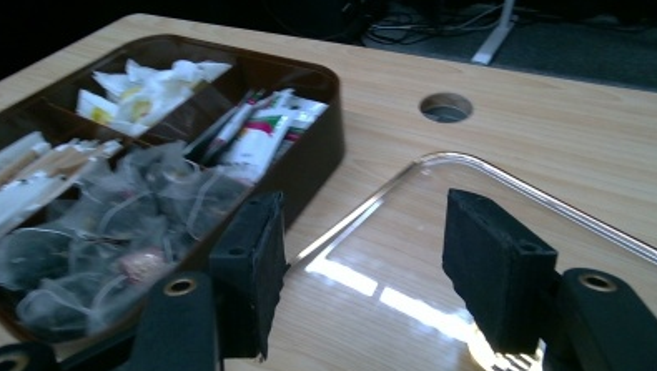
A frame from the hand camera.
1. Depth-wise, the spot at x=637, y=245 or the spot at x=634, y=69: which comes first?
spot at x=637, y=245
